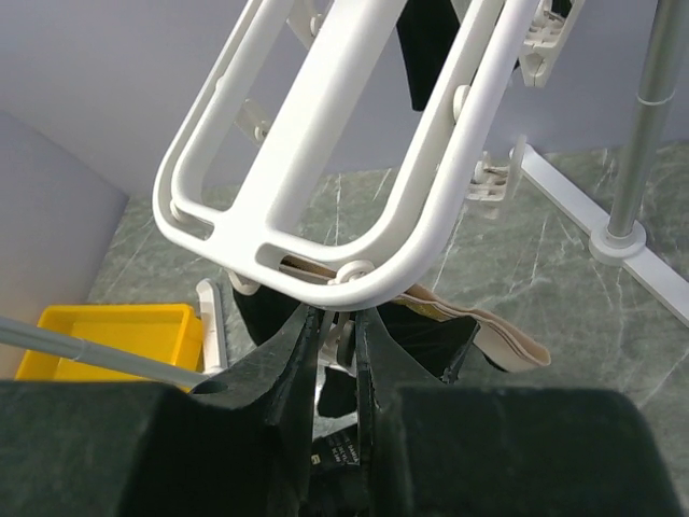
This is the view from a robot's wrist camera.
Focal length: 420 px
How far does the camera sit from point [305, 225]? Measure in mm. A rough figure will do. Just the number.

721

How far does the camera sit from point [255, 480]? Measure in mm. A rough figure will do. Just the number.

61

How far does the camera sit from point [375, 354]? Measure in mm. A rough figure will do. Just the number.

94

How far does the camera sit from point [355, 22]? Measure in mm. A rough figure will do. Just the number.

156

